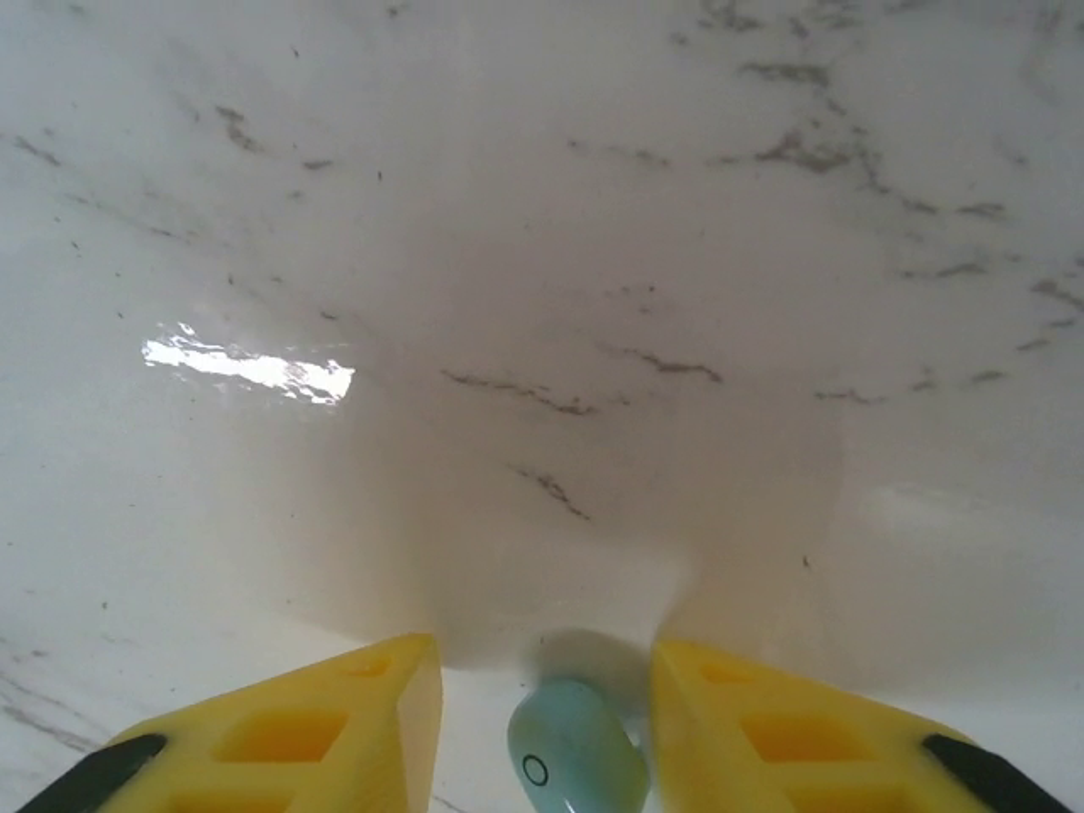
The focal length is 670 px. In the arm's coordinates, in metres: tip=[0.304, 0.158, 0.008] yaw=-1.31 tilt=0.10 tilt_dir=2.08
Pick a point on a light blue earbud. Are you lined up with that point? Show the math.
Light blue earbud: at (578, 763)
Spot straight below the gripper: (544, 665)
Error right in the image: about 0.005 m
Error up in the image: about -0.004 m
Image right, in the arm's axes = (cos(yaw), sin(yaw)) = (cos(-1.31), sin(-1.31)) = (0.258, -0.966)
Image up, in the arm's axes = (-sin(yaw), cos(yaw)) = (0.966, 0.258)
Move = error right * image right + error up * image up = 0.005 * (0.258, -0.966) + (-0.004) * (0.966, 0.258) = (-0.003, -0.006) m
New position = tip + move = (0.304, 0.158) + (-0.003, -0.006) = (0.301, 0.152) m
Length of the move = sqrt((-0.003)^2 + (-0.006)^2) = 0.007 m
Lined up (within 0.02 m)? 0.007 < 0.02, so yes
